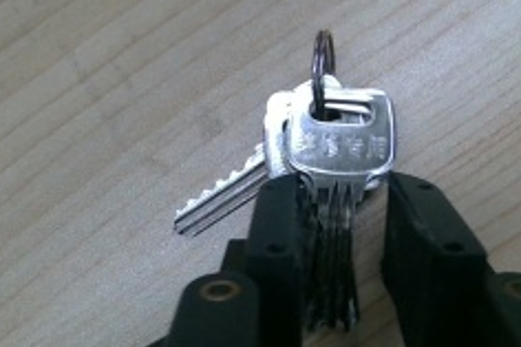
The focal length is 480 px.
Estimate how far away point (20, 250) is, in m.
0.12
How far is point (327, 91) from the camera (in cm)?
9.5
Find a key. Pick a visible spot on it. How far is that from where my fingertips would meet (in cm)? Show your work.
Where the fingertips would meet: pixel (336, 219), depth ≈ 11.4 cm
Key: pixel (338, 146), depth ≈ 9.3 cm
Ahead = object depth − fingertip depth = 9.3 − 11.4 = -2.1 cm
Right of the fingertips ≈ -0.1 cm
Down from the fingertips ≈ -1.5 cm
Total distance = √(ahead² + right² + down²) = √((-2.1)² + (-0.1)² + (-1.5)²) = 2.6 cm
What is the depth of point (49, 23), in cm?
12.2
